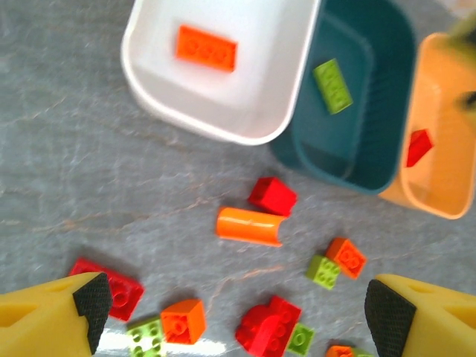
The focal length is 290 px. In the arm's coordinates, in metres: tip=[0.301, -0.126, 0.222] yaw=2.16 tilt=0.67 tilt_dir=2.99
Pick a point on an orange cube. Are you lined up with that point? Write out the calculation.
Orange cube: at (183, 320)
Where the gripper would land if lowered straight down: (136, 221)
Error right in the picture ≈ 0.039 m
Error up in the picture ≈ -0.096 m
Picture right, in the arm's axes = (cos(yaw), sin(yaw)) = (cos(2.16), sin(2.16)) = (-0.556, 0.831)
Picture up, in the arm's axes = (-sin(yaw), cos(yaw)) = (-0.831, -0.556)
Move = error right · picture right + error up · picture up = 0.039 · (-0.556, 0.831) + (-0.096) · (-0.831, -0.556) = (0.058, 0.086) m
New position = tip + move = (0.301, -0.126) + (0.058, 0.086) = (0.359, -0.040) m
Length of the move = √(0.058² + 0.086²) = 0.104 m
Lined up (within 0.02 m)? 0.104 ≥ 0.02, so no
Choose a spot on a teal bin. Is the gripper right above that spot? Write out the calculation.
Teal bin: at (372, 126)
Where the gripper would land if lowered straight down: (136, 221)
Error right in the picture ≈ 0.307 m
Error up in the picture ≈ 0.114 m
Picture right, in the arm's axes = (cos(yaw), sin(yaw)) = (cos(2.16), sin(2.16)) = (-0.556, 0.831)
Picture up, in the arm's axes = (-sin(yaw), cos(yaw)) = (-0.831, -0.556)
Move = error right · picture right + error up · picture up = 0.307 · (-0.556, 0.831) + 0.114 · (-0.831, -0.556) = (-0.265, 0.192) m
New position = tip + move = (0.301, -0.126) + (-0.265, 0.192) = (0.036, 0.066) m
Length of the move = √((-0.265)² + 0.192²) = 0.327 m
Lined up (within 0.02 m)? 0.327 ≥ 0.02, so no
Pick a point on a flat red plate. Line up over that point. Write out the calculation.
Flat red plate: at (120, 287)
Where the gripper would land if lowered straight down: (136, 221)
Error right in the picture ≈ -0.018 m
Error up in the picture ≈ -0.055 m
Picture right, in the arm's axes = (cos(yaw), sin(yaw)) = (cos(2.16), sin(2.16)) = (-0.556, 0.831)
Picture up, in the arm's axes = (-sin(yaw), cos(yaw)) = (-0.831, -0.556)
Move = error right · picture right + error up · picture up = -0.018 · (-0.556, 0.831) + (-0.055) · (-0.831, -0.556) = (0.056, 0.016) m
New position = tip + move = (0.301, -0.126) + (0.056, 0.016) = (0.357, -0.110) m
Length of the move = √(0.056² + 0.016²) = 0.058 m
Lined up to begin with (within 0.02 m)? 0.058 ≥ 0.02, so no
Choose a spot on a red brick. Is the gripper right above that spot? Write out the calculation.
Red brick: at (419, 146)
Where the gripper would land if lowered straight down: (136, 221)
Error right in the picture ≈ 0.401 m
Error up in the picture ≈ 0.088 m
Picture right, in the arm's axes = (cos(yaw), sin(yaw)) = (cos(2.16), sin(2.16)) = (-0.556, 0.831)
Picture up, in the arm's axes = (-sin(yaw), cos(yaw)) = (-0.831, -0.556)
Move = error right · picture right + error up · picture up = 0.401 · (-0.556, 0.831) + 0.088 · (-0.831, -0.556) = (-0.296, 0.284) m
New position = tip + move = (0.301, -0.126) + (-0.296, 0.284) = (0.005, 0.158) m
Length of the move = √((-0.296)² + 0.284²) = 0.410 m
Lined up (within 0.02 m)? 0.410 ≥ 0.02, so no
